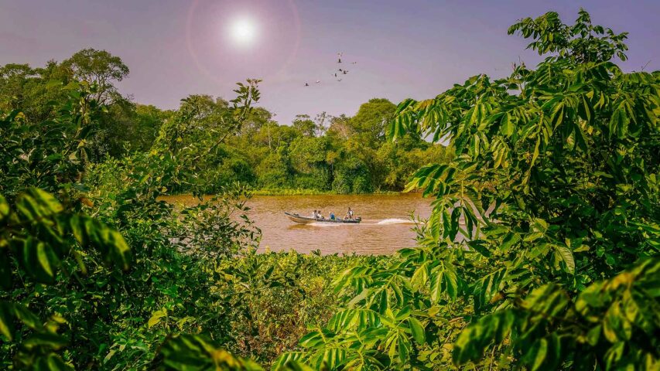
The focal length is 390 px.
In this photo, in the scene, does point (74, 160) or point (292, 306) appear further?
point (292, 306)

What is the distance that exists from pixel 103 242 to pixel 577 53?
4879 millimetres

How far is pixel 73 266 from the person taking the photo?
6.70ft

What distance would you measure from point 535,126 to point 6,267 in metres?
2.04

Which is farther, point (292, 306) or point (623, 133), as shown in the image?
point (292, 306)

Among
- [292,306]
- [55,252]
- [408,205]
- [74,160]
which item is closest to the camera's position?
[55,252]

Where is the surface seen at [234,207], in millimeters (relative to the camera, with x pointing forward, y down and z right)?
(3891, 222, -960)

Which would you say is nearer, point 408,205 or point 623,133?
point 623,133

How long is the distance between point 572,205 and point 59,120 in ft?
10.8

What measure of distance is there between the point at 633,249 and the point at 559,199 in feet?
1.49

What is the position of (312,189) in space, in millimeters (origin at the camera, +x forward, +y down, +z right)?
(47688, 526, -2104)

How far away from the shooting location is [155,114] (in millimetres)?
52312

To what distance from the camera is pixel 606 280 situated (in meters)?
0.64

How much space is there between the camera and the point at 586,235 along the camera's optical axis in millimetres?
2205

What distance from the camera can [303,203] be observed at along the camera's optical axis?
3706cm

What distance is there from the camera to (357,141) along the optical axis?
57.2 meters

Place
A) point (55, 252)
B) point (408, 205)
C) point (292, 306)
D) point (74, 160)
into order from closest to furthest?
point (55, 252) → point (74, 160) → point (292, 306) → point (408, 205)

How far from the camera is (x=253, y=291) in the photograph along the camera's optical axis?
10.9ft

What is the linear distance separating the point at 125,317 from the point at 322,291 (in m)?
4.06

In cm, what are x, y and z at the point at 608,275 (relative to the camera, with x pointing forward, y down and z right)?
(217, 51, 157)

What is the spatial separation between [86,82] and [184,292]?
63.0 inches

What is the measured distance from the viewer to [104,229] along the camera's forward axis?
2.22ft

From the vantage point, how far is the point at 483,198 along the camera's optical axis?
2486mm
